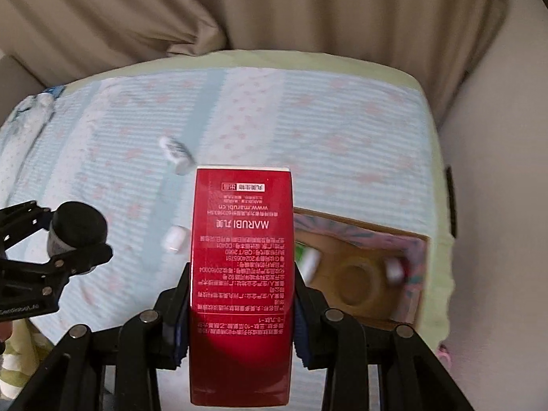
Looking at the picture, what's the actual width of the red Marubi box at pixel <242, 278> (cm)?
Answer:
3.9 cm
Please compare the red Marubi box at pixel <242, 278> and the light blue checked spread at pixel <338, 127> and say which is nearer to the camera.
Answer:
The red Marubi box
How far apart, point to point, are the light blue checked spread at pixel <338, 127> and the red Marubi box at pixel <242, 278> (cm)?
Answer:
51.7 cm
